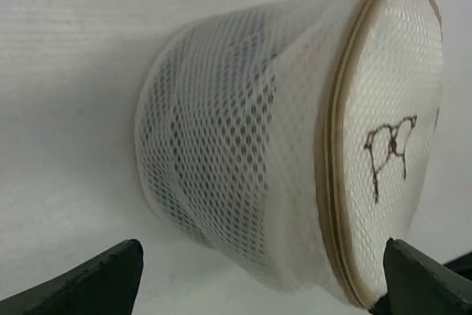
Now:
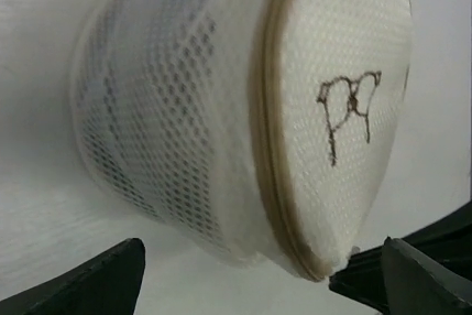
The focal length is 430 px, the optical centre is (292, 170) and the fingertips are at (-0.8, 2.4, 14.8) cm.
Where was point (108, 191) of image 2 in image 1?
[164, 218]
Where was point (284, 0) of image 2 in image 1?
[346, 74]
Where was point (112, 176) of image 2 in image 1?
[169, 207]
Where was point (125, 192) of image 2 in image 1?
[180, 220]
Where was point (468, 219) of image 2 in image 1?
out of view
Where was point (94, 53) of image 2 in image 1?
[158, 98]
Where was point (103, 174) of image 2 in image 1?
[161, 204]
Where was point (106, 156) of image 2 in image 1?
[165, 190]
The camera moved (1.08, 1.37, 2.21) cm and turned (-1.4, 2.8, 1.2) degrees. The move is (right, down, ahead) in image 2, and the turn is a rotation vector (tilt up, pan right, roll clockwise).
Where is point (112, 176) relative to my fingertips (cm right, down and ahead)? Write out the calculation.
Match in image 1: (169, 207)
Lens distortion: small
Corrected for the turn = (169, 207) rotated by (1.4, -2.8, -1.2) degrees = (147, 200)
Parallax in x = 147 - 112 = 35 px
Pixels from centre = 147 - 292 = -145 px
Depth = (focal length * move right - pixels from centre * move ahead) / parallax = (430 * 1.08 - (-145) * 2.21) / 35 = (464.4 - (-320.45)) / 35 = 784.85 / 35 = 22.4 cm
Right of the camera = (x - centre x) * depth / focal length = (112 - 292) * 22.4 / 430 = -9.4 cm
Down from the camera = (y - centre y) * depth / focal length = (176 - 170) * 22.4 / 430 = 0.3 cm
From the fingertips = (right, down, depth) - fingertips = (-9.4, 0.3, 22.4) - (-0.8, 2.4, 14.8) = (-8.6, -2.1, 7.6) cm
If I closed now, would that point be between the fingertips? no
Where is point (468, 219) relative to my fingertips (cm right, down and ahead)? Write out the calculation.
Match in image 1: out of view, so can't triangulate
Depth by eye: about 23.0 cm
Right of the camera = (x - centre x) * depth / focal length = (468 - 292) * 23.0 / 430 = 9.4 cm
Down from the camera = (y - centre y) * depth / focal length = (219 - 170) * 23.0 / 430 = 2.6 cm
From the fingertips = (right, down, depth) - fingertips = (9.4, 2.6, 23.0) - (-0.8, 2.4, 14.8) = (10.2, 0.2, 8.2) cm
If I closed now, would that point be between the fingertips? no
